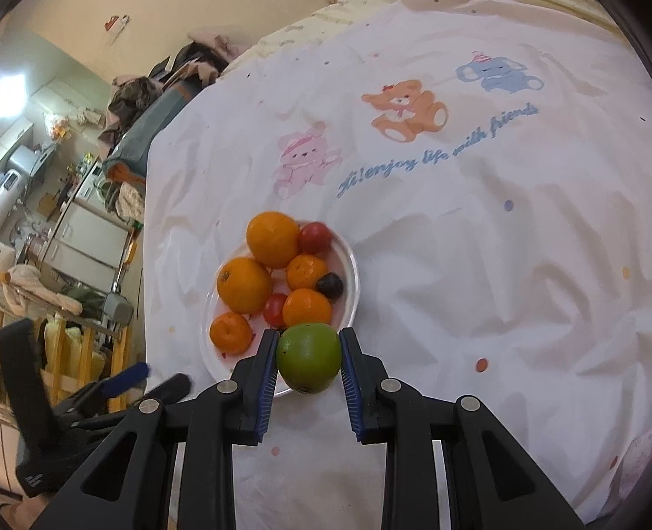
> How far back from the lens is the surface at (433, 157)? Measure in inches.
9.9in
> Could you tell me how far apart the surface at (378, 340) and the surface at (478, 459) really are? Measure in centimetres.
15.9cm
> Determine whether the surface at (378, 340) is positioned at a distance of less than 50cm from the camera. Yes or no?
Yes
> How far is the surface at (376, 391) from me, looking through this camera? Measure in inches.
3.0in
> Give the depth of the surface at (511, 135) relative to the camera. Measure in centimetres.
19.9cm
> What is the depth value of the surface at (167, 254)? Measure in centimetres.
40.0cm
